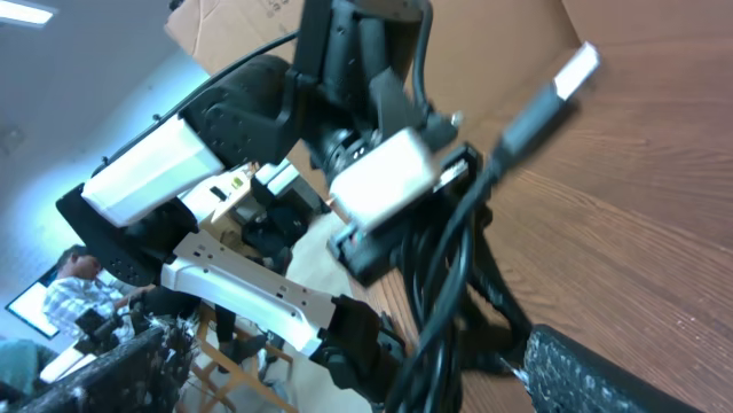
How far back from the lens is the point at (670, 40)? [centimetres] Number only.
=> 71.0
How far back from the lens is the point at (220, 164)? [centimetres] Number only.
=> 28.7
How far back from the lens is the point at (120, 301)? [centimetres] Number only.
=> 167.3
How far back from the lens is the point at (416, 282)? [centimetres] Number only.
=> 19.2
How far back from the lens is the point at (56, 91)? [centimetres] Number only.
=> 296.9
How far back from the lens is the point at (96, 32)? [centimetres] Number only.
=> 290.1
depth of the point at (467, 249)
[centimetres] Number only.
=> 18.2
